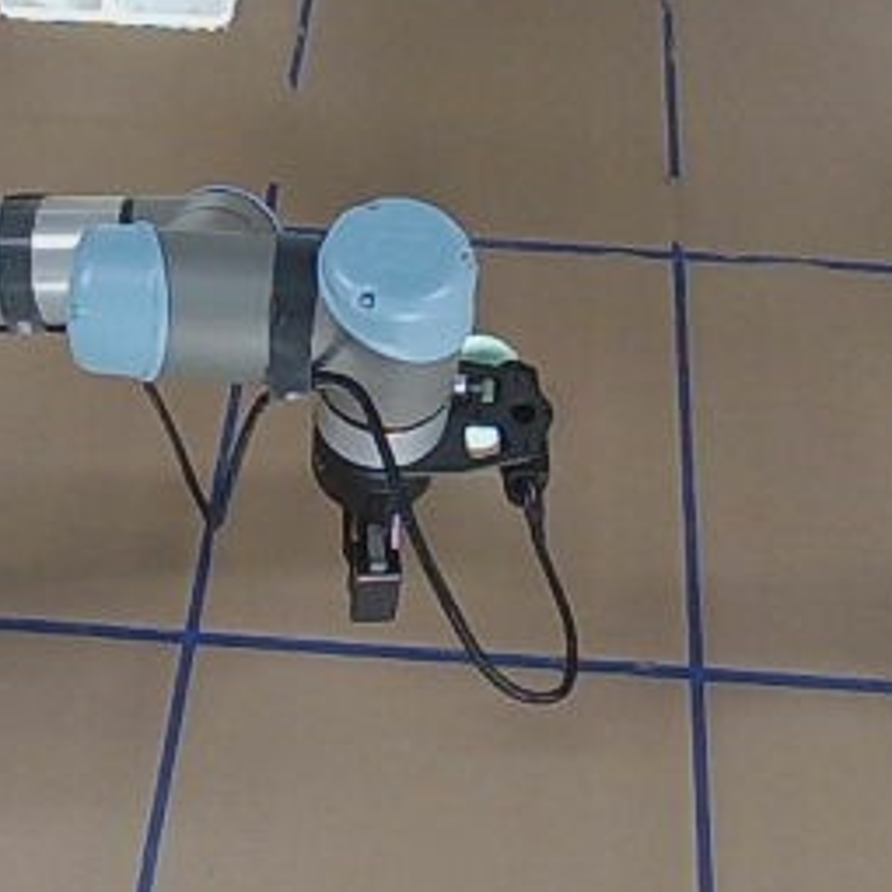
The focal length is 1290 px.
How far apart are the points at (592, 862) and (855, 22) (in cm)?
92.3
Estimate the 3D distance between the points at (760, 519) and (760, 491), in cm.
2.5
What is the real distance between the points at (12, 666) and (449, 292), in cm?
60.9
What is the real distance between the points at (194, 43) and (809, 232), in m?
0.674
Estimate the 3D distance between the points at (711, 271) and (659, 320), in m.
0.079
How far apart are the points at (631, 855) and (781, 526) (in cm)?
29.7
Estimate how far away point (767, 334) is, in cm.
119.1
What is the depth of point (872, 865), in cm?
93.0
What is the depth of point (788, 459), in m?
1.118
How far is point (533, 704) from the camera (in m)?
0.991
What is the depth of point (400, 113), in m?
1.345
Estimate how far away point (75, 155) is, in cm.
130.8
